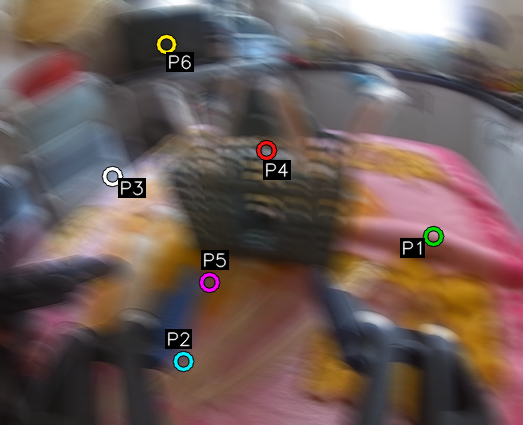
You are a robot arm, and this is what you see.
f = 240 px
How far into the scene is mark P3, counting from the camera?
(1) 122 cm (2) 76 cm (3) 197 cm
(2)
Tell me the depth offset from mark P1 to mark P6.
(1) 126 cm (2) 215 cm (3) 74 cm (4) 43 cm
(4)
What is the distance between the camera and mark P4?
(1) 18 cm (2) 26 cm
(2)
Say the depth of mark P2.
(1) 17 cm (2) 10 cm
(1)
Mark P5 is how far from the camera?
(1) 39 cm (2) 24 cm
(2)
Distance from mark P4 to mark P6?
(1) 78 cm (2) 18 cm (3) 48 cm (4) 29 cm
(1)
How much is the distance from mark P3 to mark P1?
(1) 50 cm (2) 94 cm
(2)
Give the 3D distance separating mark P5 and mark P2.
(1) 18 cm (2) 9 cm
(2)
